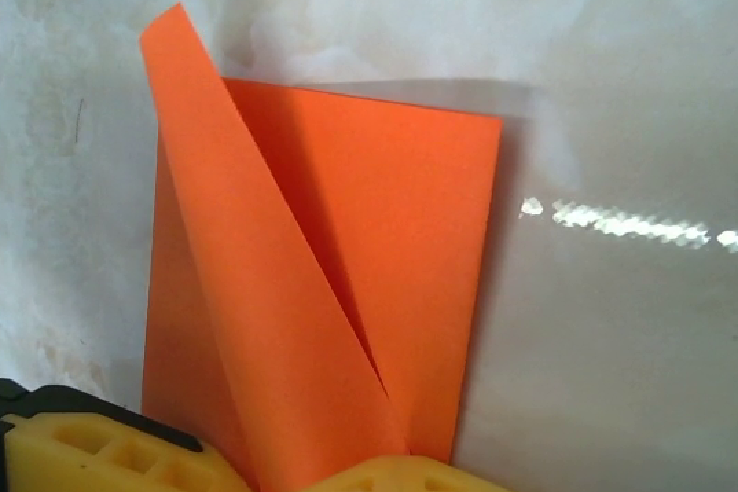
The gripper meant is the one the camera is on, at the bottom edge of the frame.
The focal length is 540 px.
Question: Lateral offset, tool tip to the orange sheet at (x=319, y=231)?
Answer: Looks like 15 mm left.

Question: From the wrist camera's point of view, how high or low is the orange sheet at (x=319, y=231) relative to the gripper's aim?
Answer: Nudge it 39 mm up.

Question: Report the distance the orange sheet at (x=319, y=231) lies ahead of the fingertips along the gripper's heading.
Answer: Still 20 mm.

